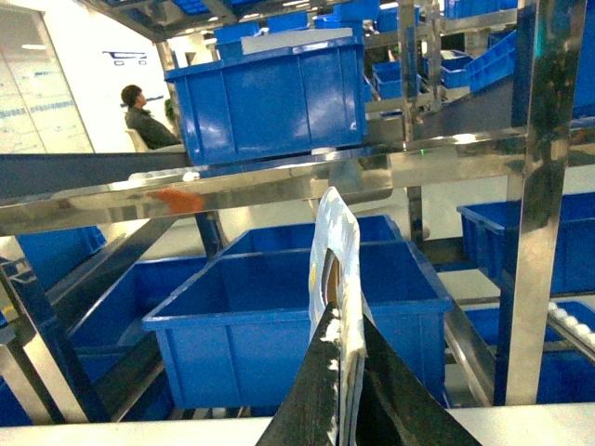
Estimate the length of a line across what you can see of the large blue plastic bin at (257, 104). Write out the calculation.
True size ≈ 32.2 cm
Endpoints: (182, 116), (363, 89)
Size in pixels = √((363 - 182)² + (116 - 89)²) = 183 px
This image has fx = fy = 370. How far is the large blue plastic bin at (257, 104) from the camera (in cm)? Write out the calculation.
Depth = focal length · true size / size in pixels = 370 · 32.2 / 183 = 65.1 cm
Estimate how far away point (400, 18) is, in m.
0.936
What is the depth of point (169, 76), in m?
0.641
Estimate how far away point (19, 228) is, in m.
0.431
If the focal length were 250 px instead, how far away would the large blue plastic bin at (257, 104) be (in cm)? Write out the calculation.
Depth = focal length · true size / size in pixels = 250 · 32.2 / 183 = 44.0 cm
